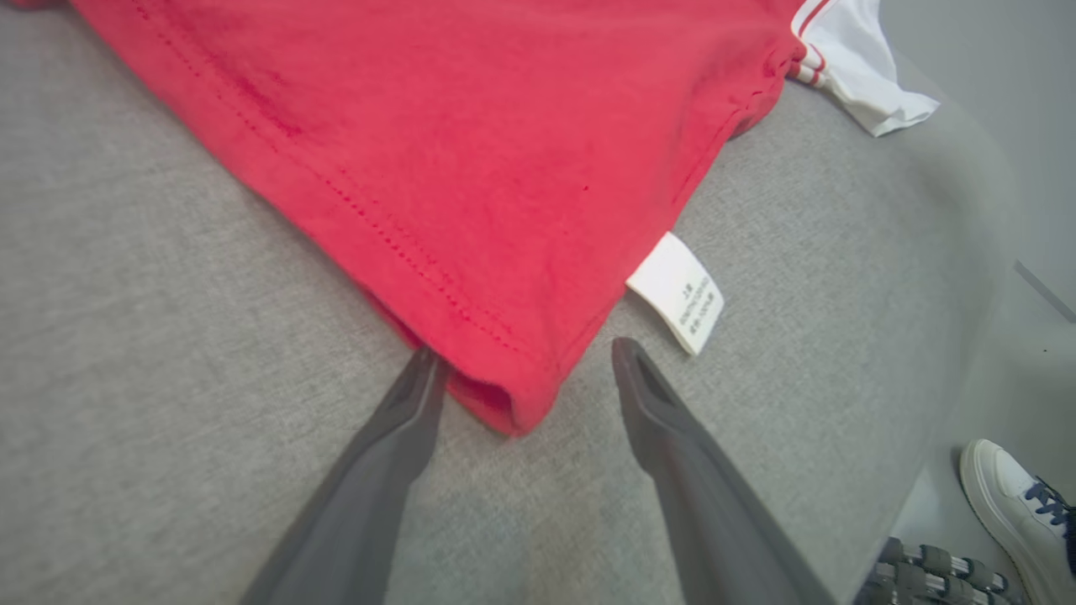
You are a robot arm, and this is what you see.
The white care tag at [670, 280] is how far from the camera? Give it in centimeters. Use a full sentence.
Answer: The z-distance from the camera to the white care tag at [670, 280] is 12.0 centimeters.
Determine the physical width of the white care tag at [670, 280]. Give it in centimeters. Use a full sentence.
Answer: Measured across, the white care tag at [670, 280] comes to 2.9 centimeters.
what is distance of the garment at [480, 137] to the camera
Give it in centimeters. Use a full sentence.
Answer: From the lens, the garment at [480, 137] is about 12.3 centimeters away.
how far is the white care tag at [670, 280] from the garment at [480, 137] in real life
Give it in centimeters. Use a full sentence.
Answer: distance from the garment at [480, 137] to the white care tag at [670, 280] is roughly 7.0 centimeters
